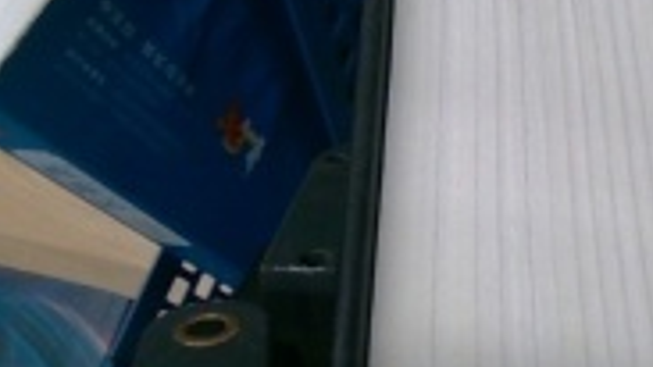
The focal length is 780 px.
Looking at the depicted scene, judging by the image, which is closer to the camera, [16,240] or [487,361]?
[487,361]

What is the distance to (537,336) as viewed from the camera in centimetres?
6.5

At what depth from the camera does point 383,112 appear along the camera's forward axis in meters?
0.077

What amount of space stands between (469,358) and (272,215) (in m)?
0.304

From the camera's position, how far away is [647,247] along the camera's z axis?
0.066 metres

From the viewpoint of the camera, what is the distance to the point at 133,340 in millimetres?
376

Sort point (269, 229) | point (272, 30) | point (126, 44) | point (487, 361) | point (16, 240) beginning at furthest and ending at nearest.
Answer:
point (16, 240)
point (269, 229)
point (272, 30)
point (126, 44)
point (487, 361)

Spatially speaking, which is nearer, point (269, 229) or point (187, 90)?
point (187, 90)

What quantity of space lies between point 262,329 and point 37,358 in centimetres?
41.8

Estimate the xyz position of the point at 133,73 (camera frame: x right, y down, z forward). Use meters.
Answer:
(-0.063, -0.038, 0.277)

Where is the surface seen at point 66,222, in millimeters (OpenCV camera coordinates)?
(-164, 24, 539)

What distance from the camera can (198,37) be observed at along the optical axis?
11.71 inches

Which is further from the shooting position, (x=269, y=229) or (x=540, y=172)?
(x=269, y=229)

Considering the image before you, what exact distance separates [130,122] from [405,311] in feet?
0.747

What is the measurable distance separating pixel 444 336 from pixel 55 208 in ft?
1.688

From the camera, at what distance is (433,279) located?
0.069 meters

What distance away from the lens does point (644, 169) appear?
0.228ft

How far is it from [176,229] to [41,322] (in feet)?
0.620

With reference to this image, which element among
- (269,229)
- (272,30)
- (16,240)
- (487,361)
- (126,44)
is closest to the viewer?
(487,361)

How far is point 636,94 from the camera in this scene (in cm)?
7.3

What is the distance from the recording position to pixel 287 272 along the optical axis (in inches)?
3.05

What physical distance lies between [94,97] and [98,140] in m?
0.015

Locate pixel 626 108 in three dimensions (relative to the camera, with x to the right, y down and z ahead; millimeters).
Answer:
(30, -7, 73)
